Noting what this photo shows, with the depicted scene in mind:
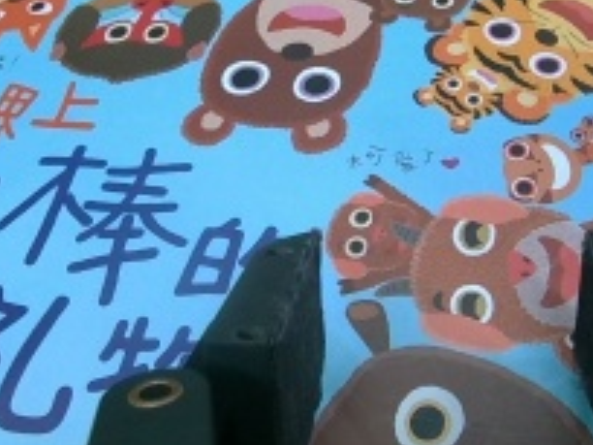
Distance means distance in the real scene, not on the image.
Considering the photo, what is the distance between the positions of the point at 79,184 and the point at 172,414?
97mm

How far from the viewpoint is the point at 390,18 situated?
0.519 feet

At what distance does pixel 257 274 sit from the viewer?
86mm

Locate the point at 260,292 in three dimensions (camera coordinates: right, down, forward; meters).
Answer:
(-0.004, 0.009, 0.082)

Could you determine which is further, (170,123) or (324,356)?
(170,123)

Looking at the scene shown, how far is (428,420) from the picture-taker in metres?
0.104

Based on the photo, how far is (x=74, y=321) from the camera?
13.1 centimetres

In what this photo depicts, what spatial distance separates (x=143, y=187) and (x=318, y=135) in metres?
0.040

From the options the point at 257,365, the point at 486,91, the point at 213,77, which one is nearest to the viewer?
the point at 257,365

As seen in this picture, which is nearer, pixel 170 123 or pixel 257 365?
pixel 257 365

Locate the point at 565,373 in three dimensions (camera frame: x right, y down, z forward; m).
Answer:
(0.046, 0.026, 0.102)

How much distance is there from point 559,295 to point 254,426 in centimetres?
6.6

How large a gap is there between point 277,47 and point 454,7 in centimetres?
4.5

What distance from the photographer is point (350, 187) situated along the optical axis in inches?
5.25

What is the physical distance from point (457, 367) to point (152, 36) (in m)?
0.118

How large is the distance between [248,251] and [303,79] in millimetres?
47

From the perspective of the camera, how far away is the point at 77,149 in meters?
0.157

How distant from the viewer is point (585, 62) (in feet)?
0.451

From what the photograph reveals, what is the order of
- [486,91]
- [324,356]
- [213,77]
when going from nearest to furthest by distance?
[324,356], [486,91], [213,77]

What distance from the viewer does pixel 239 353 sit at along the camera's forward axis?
0.230 ft

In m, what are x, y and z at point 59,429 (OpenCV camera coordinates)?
(-0.042, 0.037, 0.120)

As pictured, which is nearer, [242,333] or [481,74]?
[242,333]

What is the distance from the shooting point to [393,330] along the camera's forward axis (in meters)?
0.114
